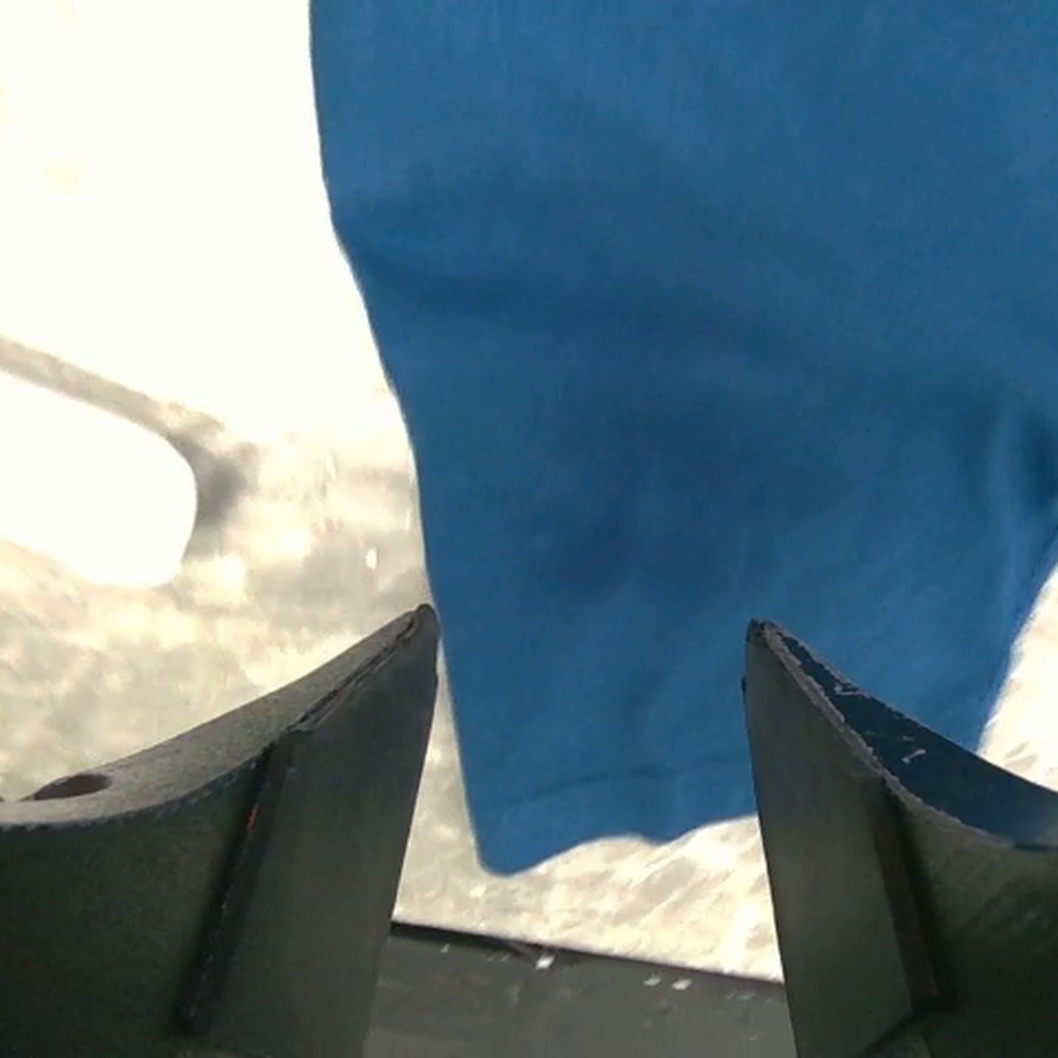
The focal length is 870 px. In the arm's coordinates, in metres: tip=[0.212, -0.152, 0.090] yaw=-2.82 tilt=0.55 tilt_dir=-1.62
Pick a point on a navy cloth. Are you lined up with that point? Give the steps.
Navy cloth: pixel (781, 309)
Spot straight below the gripper: (537, 499)
Error right in the image ≈ 0.060 m
Error up in the image ≈ 0.045 m
Image right, in the arm's axes = (cos(yaw), sin(yaw)) = (cos(-2.82), sin(-2.82)) = (-0.949, -0.316)
Image up, in the arm's axes = (-sin(yaw), cos(yaw)) = (0.316, -0.949)
Move = error right × image right + error up × image up = 0.060 × (-0.949, -0.316) + 0.045 × (0.316, -0.949) = (-0.043, -0.062) m
Target = tip + move = (0.212, -0.152) + (-0.043, -0.062) = (0.169, -0.214) m
Distance to move = √((-0.043)² + (-0.062)²) = 0.075 m
Lined up (within 0.02 m)? 0.075 ≥ 0.02, so no
